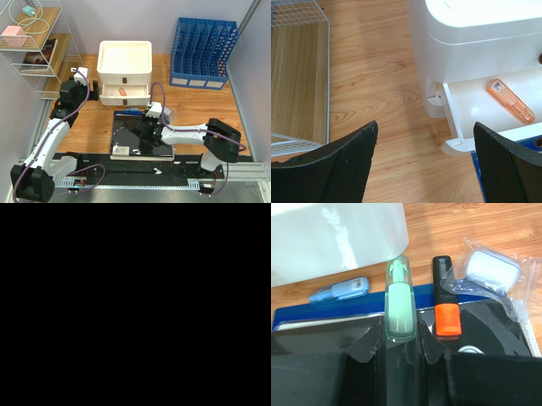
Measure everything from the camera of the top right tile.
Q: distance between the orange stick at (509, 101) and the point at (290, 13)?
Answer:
54.2 centimeters.
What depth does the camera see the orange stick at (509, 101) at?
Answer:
25.9 centimeters.
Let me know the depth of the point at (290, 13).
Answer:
48.8 centimeters.
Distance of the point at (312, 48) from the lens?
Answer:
43.7 centimeters.
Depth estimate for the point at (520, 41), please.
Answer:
15.8 centimeters.
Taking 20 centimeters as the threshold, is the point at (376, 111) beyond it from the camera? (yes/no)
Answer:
Yes.
